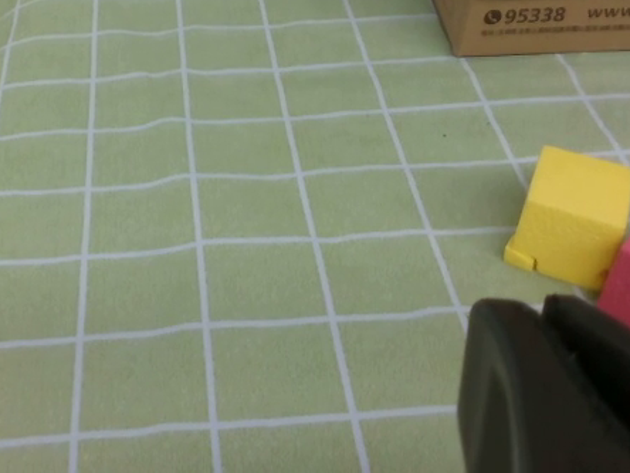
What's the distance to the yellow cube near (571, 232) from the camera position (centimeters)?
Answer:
32.7 centimeters.
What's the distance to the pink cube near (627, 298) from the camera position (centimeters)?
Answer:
31.8 centimeters.
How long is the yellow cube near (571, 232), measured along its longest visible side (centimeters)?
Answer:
4.9 centimeters.
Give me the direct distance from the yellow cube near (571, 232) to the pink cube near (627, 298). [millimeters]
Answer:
30 millimeters.
